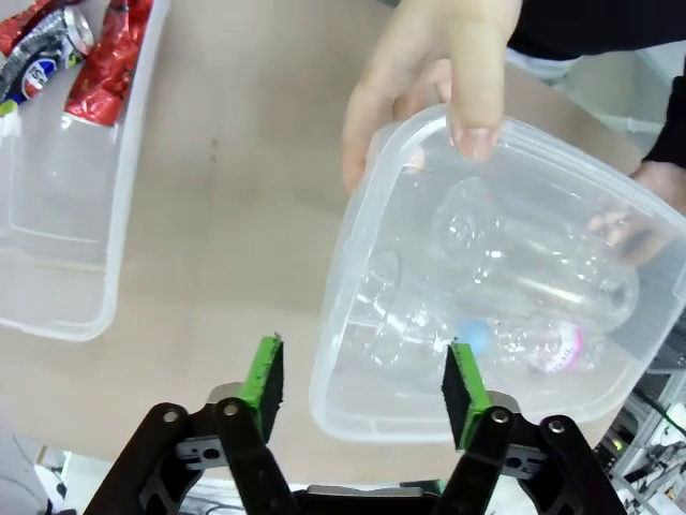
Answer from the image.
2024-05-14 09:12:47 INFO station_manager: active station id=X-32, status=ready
What is the depth value of the point at [550, 87]? A rough figure will do. Don't use digits.
thirty-eight centimetres
Would the point at [78, 37] be farther from the viewpoint than the point at [274, 225]?
no
Camera distance of the point at [595, 436]? A rough figure will do. Don't use digits.
sixty-eight centimetres
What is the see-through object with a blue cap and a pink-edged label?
A plastic bottle
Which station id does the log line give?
X-32
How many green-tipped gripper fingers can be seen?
Two
What's the z-distance of the basket at [64, 312] from the camera? A rough figure will do. Don't use digits.
twenty-eight centimetres
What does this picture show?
A robot gripper faces a table where a person is holding a clear plastic bin of plastic bottles, with another bin holding crushed cans at the left.
